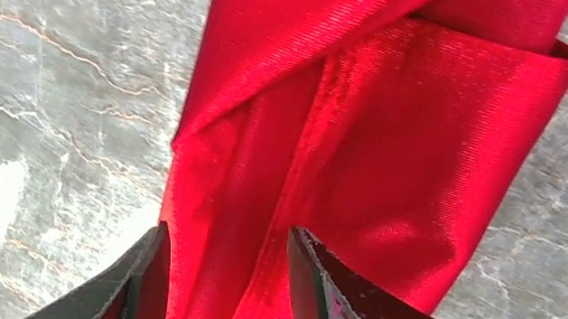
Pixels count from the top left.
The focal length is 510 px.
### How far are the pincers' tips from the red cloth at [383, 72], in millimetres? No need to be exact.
63

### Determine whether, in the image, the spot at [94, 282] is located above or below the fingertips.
below

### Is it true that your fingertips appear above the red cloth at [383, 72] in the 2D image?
no

